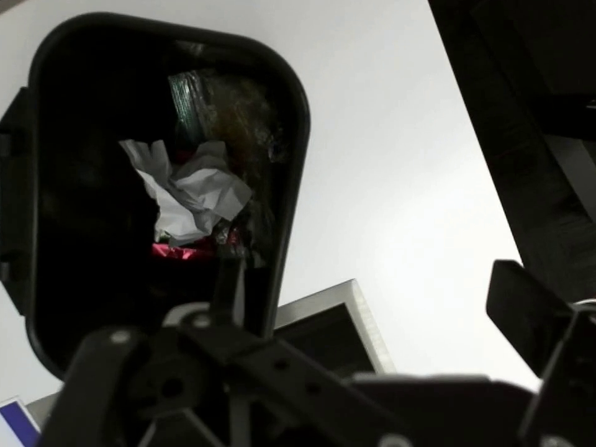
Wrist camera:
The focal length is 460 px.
Length of the straight line joining the surface at <115, 378> and the surface at <304, 318>? Tell me briefly.
Around 31.5 centimetres.
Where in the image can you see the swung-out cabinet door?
I don't see the swung-out cabinet door anywhere in the frame.
From this vantage point, how far off is the bin at <15, 205>? Tell me briefly.
21.5 centimetres.
